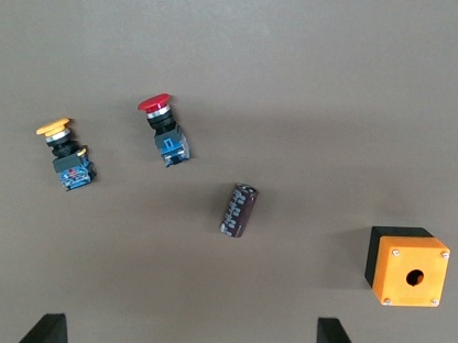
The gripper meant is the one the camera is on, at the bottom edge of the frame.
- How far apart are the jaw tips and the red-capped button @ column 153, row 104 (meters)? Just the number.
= 0.339
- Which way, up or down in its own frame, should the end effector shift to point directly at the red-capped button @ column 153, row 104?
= up
